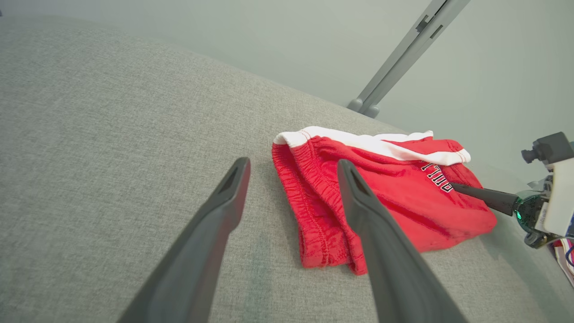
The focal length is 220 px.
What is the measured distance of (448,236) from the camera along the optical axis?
217 mm

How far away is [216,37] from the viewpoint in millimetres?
514

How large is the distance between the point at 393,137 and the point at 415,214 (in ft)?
0.44

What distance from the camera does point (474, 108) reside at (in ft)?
2.18

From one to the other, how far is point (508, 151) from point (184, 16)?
1169 millimetres

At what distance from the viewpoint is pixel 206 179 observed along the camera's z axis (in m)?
0.17

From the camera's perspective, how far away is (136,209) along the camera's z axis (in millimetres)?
139

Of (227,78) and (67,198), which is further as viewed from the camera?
(227,78)

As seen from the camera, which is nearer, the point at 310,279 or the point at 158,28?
the point at 310,279

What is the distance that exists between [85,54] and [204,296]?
268 millimetres

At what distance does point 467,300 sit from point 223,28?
615 mm

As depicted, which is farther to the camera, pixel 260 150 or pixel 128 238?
pixel 260 150

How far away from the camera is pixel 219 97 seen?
0.24 meters

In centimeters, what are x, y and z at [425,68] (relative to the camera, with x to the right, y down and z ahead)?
(37.1, -23.0, 57.5)

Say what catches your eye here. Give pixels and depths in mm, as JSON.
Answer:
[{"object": "grey metal post", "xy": [404, 50], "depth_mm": 539}, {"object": "garment", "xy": [386, 193], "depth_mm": 212}]

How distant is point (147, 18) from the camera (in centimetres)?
47.7

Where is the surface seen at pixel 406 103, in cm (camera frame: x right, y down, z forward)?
(36.5, -15.5, 66.1)

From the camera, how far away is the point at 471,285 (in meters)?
0.21
